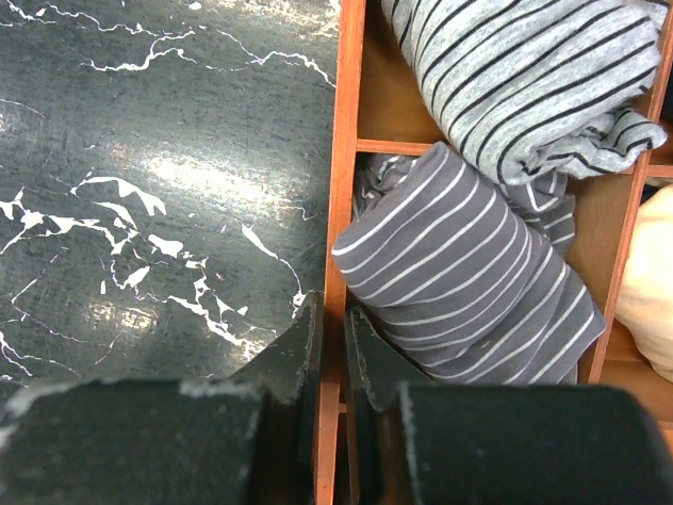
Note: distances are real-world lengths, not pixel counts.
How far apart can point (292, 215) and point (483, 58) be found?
93mm

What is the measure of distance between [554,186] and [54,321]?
208mm

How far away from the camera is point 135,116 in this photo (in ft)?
0.539

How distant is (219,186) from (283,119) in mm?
37

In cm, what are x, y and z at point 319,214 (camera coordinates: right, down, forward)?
(-0.7, -1.5, 17.1)

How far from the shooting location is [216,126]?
16.4cm

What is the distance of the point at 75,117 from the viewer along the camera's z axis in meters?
0.165

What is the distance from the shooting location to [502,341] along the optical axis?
12.8 centimetres

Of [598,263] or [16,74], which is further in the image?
[16,74]

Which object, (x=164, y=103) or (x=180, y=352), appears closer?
(x=164, y=103)

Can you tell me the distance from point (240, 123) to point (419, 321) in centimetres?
10.3

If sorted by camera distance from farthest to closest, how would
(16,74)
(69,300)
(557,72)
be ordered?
(69,300) → (16,74) → (557,72)

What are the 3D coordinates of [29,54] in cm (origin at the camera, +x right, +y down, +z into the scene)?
(-11.8, -7.6, 16.0)

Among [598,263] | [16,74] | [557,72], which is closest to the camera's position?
[557,72]

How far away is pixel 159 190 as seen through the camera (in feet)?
0.560

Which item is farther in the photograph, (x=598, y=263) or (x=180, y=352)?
(x=180, y=352)

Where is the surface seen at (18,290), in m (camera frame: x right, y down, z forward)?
(-0.140, 0.017, 0.183)

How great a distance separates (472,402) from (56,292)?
20.1cm

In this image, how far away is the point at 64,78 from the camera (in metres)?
0.161

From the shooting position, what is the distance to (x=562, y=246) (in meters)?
0.144

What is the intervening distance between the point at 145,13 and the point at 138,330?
0.424ft

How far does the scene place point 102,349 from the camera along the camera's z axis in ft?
0.620

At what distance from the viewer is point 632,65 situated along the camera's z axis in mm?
104
